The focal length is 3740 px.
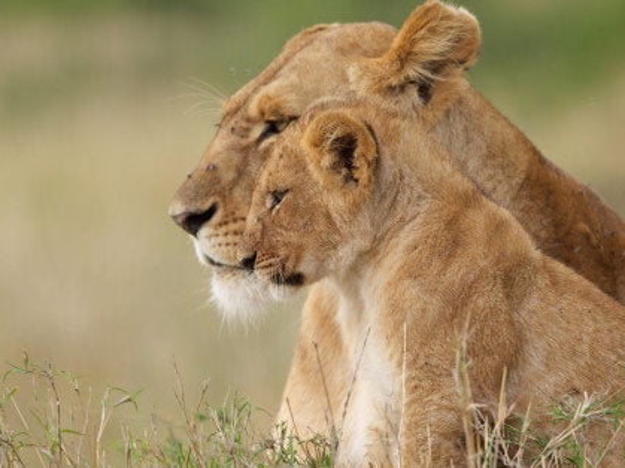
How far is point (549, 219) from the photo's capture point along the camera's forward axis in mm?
10833

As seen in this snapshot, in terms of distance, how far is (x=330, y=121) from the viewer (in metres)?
8.66

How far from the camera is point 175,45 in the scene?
27743 millimetres

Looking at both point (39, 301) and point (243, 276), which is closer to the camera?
point (243, 276)

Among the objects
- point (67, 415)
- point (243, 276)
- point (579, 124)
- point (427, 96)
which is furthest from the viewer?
point (579, 124)

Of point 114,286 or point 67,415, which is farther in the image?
point 114,286

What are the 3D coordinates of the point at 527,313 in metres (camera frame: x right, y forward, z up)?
(0.51, 8.87, -0.19)

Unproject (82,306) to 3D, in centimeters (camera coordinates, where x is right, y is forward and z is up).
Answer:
(-118, 1915, -37)

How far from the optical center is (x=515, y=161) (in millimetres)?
10942

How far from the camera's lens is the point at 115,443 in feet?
29.4

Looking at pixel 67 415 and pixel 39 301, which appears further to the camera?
pixel 39 301

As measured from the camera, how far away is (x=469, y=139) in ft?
35.7

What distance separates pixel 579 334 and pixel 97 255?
1155cm

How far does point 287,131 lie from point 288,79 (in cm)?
141

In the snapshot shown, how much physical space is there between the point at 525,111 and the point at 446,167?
16468 millimetres

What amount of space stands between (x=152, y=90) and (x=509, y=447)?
17330 millimetres

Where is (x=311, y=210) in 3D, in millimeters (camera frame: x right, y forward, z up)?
(-4, 8766, 54)

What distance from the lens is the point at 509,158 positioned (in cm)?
1095

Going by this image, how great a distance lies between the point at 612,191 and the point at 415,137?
14.6 m

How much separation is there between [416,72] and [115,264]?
9840 mm

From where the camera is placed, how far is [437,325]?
8.53 meters

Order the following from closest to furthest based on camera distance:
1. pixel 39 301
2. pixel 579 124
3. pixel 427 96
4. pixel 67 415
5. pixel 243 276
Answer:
pixel 243 276, pixel 427 96, pixel 67 415, pixel 39 301, pixel 579 124

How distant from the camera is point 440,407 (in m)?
8.42
